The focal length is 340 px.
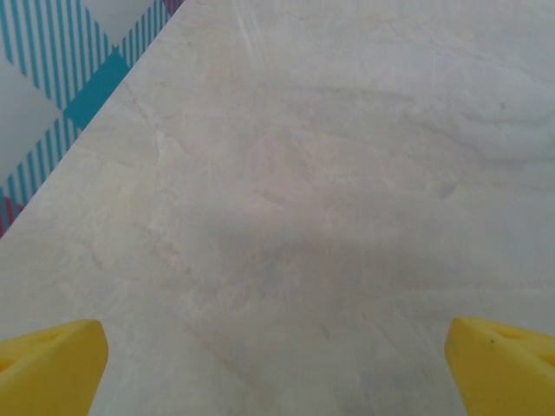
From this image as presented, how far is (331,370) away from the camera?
0.453 feet

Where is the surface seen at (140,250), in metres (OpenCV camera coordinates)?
(-0.075, 0.023, 0.192)

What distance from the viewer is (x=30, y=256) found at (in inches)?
8.34

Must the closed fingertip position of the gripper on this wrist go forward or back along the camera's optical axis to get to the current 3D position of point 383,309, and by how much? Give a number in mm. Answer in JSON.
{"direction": "forward", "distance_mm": 52}

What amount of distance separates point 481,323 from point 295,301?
3.32 inches

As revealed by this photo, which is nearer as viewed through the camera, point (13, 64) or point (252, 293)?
point (252, 293)

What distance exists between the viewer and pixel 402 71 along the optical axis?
0.207 meters

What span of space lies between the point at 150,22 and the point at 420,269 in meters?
0.372

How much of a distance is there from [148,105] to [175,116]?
0.031 m

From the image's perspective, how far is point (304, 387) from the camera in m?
0.138

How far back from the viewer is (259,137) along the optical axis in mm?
211

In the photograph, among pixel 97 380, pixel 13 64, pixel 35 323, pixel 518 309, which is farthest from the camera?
pixel 13 64

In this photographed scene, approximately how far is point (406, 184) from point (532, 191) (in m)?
0.054

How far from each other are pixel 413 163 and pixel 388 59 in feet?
0.270

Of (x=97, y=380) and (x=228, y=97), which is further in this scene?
(x=228, y=97)

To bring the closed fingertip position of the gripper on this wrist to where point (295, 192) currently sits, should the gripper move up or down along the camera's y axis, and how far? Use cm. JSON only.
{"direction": "up", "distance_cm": 4.4}

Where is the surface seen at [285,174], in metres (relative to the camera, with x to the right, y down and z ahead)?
(0.007, -0.019, 0.192)

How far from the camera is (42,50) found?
278 mm

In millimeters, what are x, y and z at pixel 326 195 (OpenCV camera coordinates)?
(28, -7, 179)

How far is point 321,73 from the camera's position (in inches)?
8.86

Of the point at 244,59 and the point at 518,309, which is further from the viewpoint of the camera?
the point at 244,59

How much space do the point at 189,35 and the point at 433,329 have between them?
0.284m

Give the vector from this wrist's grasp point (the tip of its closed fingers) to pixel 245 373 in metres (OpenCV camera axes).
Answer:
(-0.012, 0.036, 0.053)

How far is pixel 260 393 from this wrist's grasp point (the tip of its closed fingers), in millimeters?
64

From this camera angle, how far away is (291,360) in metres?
0.144

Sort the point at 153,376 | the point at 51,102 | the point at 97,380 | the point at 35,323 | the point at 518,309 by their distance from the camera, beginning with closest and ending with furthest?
the point at 97,380 < the point at 518,309 < the point at 153,376 < the point at 35,323 < the point at 51,102

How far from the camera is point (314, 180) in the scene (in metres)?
0.185
